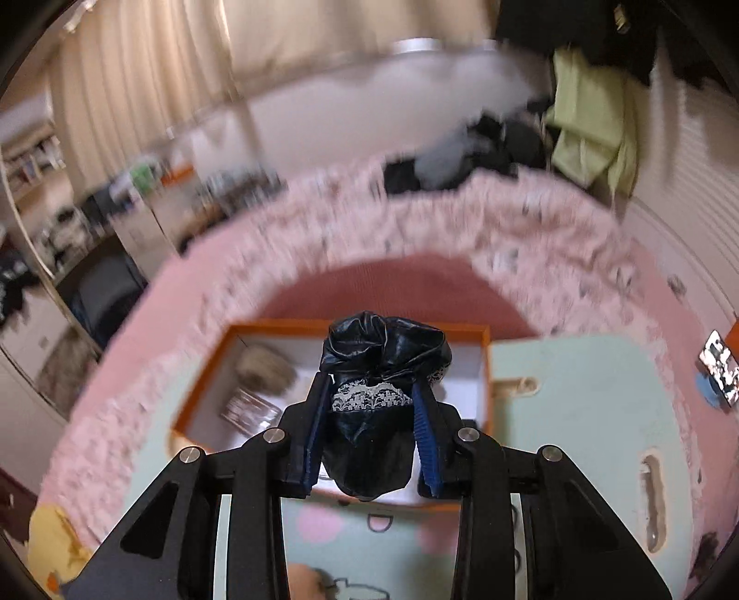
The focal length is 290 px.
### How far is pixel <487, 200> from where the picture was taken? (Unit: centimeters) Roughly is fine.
53 cm.

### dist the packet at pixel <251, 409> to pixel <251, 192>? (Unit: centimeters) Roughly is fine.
119 cm.

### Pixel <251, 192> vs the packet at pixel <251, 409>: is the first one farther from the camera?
Yes.

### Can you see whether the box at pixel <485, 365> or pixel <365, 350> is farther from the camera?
The box at pixel <485, 365>.

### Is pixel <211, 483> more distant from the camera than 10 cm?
No.

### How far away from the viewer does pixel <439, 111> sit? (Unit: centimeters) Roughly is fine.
92 cm.

